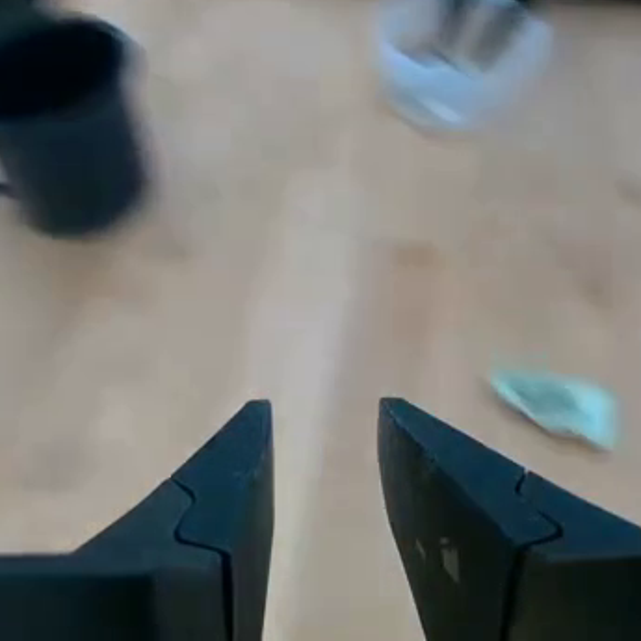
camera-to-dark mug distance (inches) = 14.1
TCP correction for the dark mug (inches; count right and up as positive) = -5.9, 2.3
